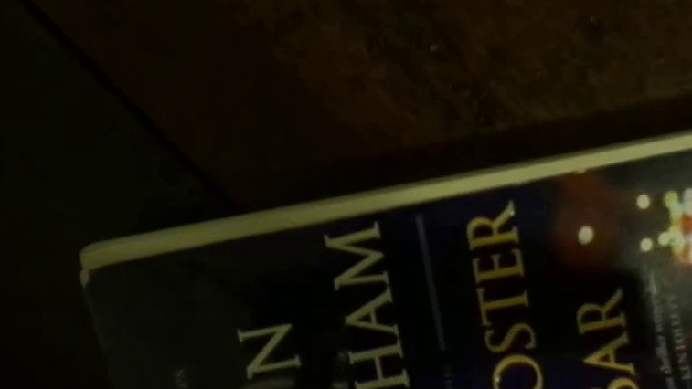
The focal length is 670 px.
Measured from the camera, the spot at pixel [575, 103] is 0.194 m away.
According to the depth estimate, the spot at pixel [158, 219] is 0.200 m from the camera.
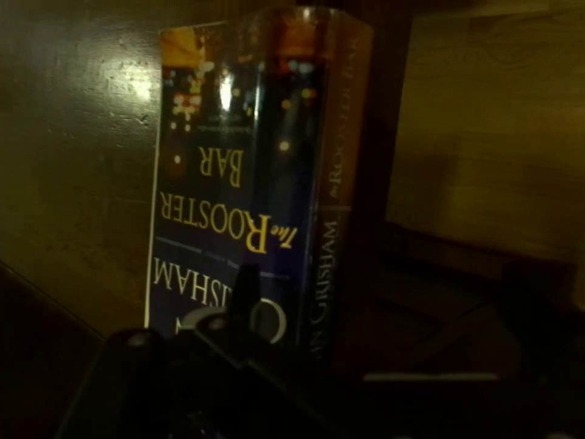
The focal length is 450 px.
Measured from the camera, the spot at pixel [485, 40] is 0.939 m away.
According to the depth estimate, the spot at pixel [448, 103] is 0.996 m from the camera.
